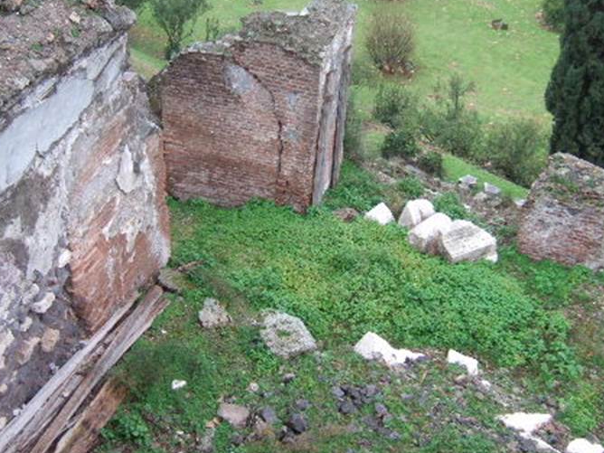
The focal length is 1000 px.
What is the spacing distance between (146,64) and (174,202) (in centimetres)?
592

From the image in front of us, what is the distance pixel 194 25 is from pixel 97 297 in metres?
12.4

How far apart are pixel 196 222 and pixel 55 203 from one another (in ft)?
12.7

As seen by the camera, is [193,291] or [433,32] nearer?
[193,291]

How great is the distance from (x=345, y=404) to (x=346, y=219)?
328 cm

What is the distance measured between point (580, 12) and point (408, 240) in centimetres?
396

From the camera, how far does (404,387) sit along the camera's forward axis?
7.63m

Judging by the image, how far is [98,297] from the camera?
6.58 meters

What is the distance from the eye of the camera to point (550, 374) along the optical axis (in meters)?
8.35

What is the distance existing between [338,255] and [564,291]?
228 cm

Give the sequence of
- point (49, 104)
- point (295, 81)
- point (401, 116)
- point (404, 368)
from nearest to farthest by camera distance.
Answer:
1. point (49, 104)
2. point (404, 368)
3. point (295, 81)
4. point (401, 116)

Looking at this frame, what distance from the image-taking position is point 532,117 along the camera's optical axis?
16.7 m

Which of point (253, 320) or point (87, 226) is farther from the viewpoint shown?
point (253, 320)

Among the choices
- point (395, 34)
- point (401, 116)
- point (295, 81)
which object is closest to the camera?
point (295, 81)

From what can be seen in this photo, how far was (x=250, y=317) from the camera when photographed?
8.04m

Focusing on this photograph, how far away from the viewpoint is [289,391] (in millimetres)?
7293

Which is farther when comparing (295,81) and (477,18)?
(477,18)

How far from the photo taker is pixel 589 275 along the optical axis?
1000cm

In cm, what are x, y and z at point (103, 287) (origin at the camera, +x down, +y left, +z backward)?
(41, 132, -667)

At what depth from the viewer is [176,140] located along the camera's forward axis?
1007 centimetres

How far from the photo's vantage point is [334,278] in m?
8.98

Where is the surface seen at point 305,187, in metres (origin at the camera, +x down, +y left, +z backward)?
(-0.39, -0.03, -10.01)

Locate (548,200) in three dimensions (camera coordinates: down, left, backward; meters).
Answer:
(-0.26, -2.48, -10.08)
